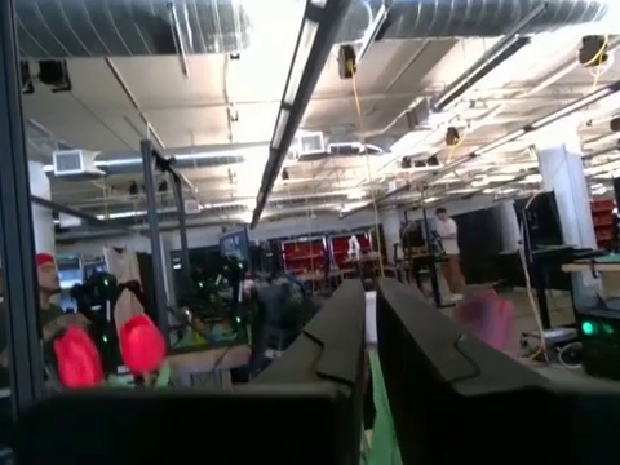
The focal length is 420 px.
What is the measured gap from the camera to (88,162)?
498.5cm

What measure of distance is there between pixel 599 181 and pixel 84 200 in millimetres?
6073

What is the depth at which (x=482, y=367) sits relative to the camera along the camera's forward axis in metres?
0.061

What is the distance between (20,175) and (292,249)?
5.109 meters

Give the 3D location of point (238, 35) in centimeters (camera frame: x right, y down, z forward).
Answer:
(-48.0, -132.8, 280.1)

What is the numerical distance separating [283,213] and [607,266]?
3850 millimetres

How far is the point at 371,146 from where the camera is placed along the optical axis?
5540mm

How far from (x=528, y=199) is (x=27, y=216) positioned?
4176 millimetres

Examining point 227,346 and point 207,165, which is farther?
point 207,165

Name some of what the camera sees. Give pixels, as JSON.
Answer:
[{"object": "green stem", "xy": [384, 432]}]

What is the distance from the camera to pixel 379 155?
18.953ft

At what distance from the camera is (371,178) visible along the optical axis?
19.095 feet

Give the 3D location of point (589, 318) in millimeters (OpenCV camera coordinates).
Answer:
(2164, 664, 3139)

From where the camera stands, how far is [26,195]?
63.9 centimetres

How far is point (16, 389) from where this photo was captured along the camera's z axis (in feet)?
1.954

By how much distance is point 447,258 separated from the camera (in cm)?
570.9

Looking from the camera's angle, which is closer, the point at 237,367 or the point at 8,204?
the point at 8,204

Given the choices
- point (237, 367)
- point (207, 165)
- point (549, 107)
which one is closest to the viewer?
point (237, 367)
